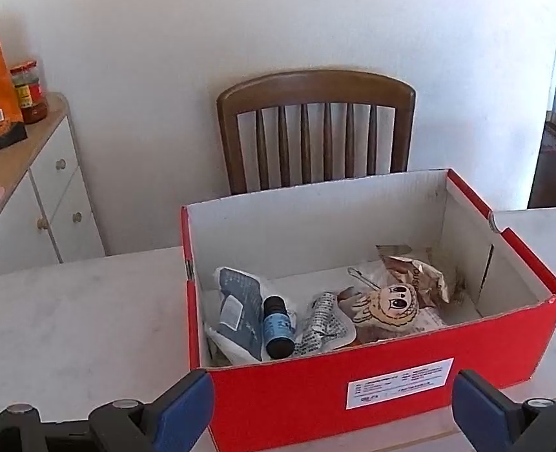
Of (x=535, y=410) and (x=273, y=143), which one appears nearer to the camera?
(x=535, y=410)

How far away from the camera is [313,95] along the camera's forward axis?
3.532 feet

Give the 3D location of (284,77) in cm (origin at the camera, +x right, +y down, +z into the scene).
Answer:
(1.0, -33.4, 105.2)

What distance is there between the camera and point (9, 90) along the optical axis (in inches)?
32.61

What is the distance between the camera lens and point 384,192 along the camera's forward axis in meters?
0.478

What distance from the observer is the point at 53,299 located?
513 millimetres

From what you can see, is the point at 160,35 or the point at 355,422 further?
the point at 160,35

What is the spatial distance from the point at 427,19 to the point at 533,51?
0.334m

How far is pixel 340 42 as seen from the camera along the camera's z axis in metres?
1.072

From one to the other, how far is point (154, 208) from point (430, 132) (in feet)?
2.463

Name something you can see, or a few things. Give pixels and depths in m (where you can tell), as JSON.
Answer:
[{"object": "wooden chair", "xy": [318, 88], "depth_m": 1.070}, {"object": "crumpled brown bag", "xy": [414, 277]}, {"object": "open red cardboard box", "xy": [378, 400], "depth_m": 0.331}, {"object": "grey-blue pouch", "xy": [236, 310], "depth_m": 0.385}, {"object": "silver foil packet", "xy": [323, 326], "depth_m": 0.405}, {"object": "sideboard", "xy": [36, 194], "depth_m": 0.828}]

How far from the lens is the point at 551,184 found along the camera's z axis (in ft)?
7.143

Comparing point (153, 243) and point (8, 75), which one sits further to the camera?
point (153, 243)

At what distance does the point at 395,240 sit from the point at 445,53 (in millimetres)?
801

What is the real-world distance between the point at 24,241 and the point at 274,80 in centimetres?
62.3

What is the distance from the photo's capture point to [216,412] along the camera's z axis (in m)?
0.303

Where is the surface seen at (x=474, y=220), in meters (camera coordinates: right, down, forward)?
(0.186, -0.007, 0.434)

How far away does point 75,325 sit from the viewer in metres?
0.477
